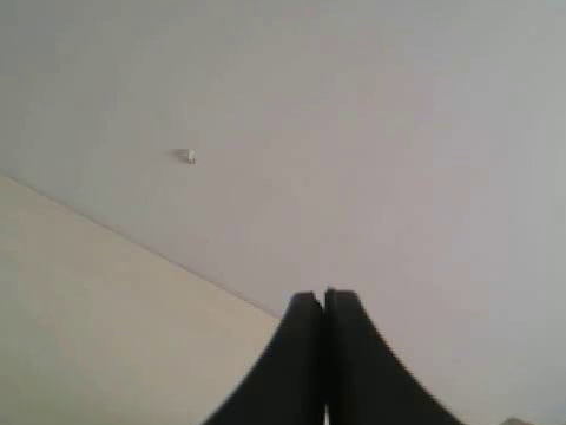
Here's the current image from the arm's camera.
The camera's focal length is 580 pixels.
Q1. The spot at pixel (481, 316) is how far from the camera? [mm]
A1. 807 millimetres, roughly.

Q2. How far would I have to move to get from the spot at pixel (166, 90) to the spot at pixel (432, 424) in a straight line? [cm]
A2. Roughly 55.2 centimetres.

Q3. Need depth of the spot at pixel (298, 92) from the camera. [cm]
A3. Approximately 61.5 centimetres.

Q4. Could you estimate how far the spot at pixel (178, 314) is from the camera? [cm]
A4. Estimated at 59.7 centimetres.

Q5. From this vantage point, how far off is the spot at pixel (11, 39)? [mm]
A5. Around 540 millimetres.

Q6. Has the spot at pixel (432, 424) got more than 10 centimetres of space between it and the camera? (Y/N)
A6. N

